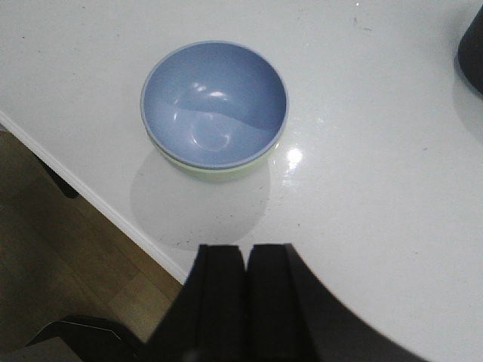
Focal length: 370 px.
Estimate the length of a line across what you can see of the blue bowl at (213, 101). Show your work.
Actual span ≈ 13.4 cm
Opposite edges: (141, 105), (287, 105)
Apparent span = 287 - 141 = 146 px
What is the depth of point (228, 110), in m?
0.40
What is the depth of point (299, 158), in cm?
39.8
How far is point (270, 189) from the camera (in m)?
0.38
